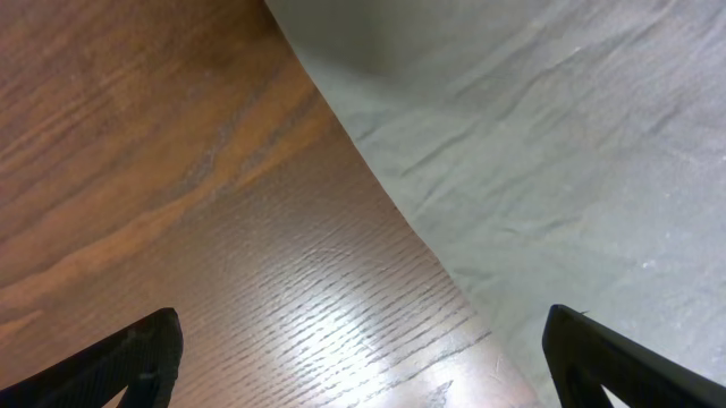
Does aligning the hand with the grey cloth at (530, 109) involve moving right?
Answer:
yes
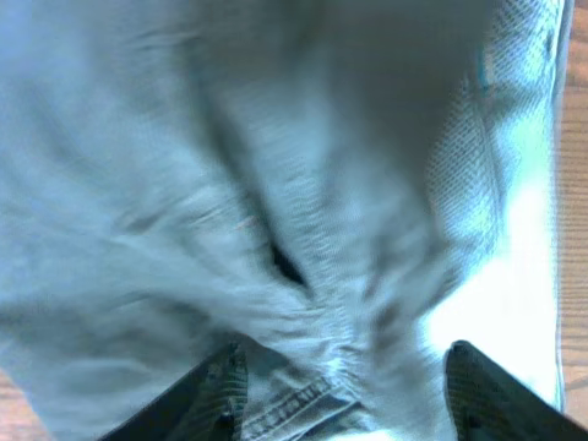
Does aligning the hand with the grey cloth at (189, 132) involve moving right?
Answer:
no
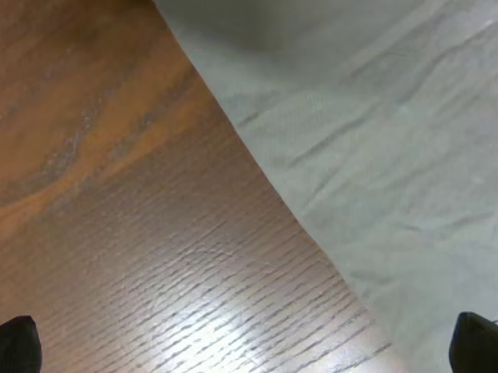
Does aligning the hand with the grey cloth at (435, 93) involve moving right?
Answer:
yes
